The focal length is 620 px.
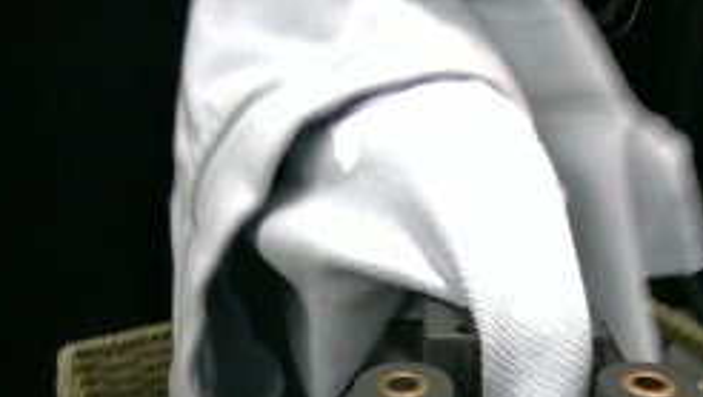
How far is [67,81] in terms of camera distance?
3.060ft

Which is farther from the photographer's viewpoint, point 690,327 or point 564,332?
point 690,327

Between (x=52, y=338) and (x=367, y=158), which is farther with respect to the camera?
(x=52, y=338)

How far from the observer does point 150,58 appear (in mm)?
958

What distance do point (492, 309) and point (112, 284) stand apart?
40.93 inches

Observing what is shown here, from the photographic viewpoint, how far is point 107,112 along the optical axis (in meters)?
0.960

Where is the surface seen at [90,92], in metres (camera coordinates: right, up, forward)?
(-0.364, 0.147, 0.946)

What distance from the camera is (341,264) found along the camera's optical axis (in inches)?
4.20

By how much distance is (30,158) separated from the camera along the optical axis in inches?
37.31

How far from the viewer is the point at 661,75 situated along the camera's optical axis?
1316 millimetres

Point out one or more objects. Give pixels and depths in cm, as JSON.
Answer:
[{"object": "sweatshirt", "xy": [444, 207], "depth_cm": 9.9}, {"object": "basket", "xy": [101, 378], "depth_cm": 42.3}]

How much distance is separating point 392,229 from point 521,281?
0.028 m

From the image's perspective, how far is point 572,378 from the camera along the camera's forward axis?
0.079 meters

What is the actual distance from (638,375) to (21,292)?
1.075 m

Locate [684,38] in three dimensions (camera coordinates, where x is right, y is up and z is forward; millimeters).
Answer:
(696, 337, 1244)

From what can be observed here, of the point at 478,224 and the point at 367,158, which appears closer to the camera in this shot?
the point at 478,224

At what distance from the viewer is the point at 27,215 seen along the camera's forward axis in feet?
3.178
